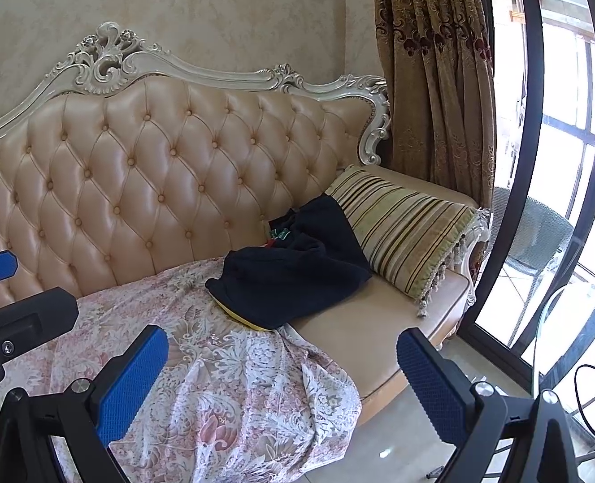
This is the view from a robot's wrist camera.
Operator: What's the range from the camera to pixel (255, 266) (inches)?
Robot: about 26.5in
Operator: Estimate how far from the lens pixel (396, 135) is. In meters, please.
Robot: about 1.076m
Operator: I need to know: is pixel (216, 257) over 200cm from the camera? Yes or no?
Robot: no
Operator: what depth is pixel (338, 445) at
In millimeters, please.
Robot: about 402mm
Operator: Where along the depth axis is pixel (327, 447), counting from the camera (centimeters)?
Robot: about 39.0cm
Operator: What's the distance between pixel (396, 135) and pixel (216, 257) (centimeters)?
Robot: about 88.5cm
